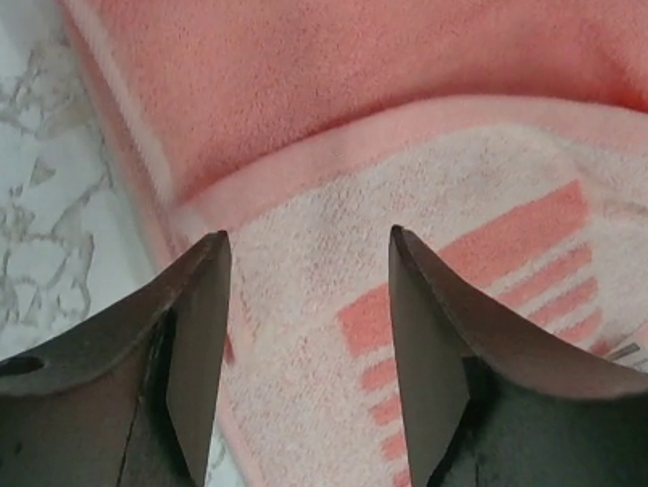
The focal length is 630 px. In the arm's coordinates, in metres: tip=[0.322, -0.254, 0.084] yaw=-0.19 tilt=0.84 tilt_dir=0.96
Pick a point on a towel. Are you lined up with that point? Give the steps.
Towel: at (439, 37)
Going straight down, the gripper lands at: (232, 204)
Error right in the image: about 0.079 m
Error up in the image: about 0.055 m
Image right, in the arm's axes = (cos(yaw), sin(yaw)) = (cos(-0.19), sin(-0.19)) = (0.982, -0.189)
Image up, in the arm's axes = (-sin(yaw), cos(yaw)) = (0.189, 0.982)
Move = error right * image right + error up * image up = 0.079 * (0.982, -0.189) + 0.055 * (0.189, 0.982) = (0.088, 0.039) m
New position = tip + move = (0.322, -0.254) + (0.088, 0.039) = (0.410, -0.215) m
Length of the move = sqrt(0.088^2 + 0.039^2) = 0.096 m
Lined up (within 0.02 m)? 0.096 >= 0.02, so no
